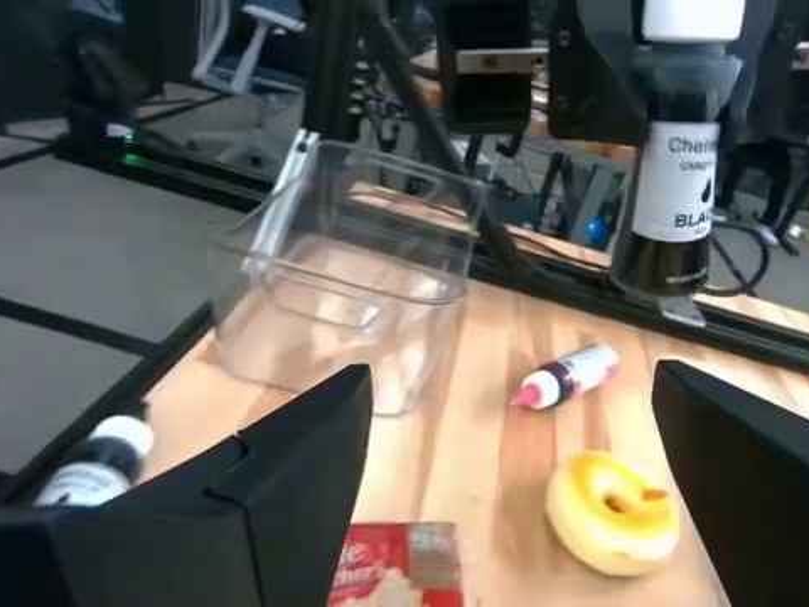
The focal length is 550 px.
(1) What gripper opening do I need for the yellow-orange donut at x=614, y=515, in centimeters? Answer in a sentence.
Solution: Side to side, the width of the yellow-orange donut at x=614, y=515 is about 8.0 cm.
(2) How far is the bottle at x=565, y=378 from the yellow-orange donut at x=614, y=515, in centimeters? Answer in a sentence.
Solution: The straight-line distance between the bottle at x=565, y=378 and the yellow-orange donut at x=614, y=515 is 12.8 cm.
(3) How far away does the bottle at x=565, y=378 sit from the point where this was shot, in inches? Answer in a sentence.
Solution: The bottle at x=565, y=378 has a depth from the camera of 17.1 in.
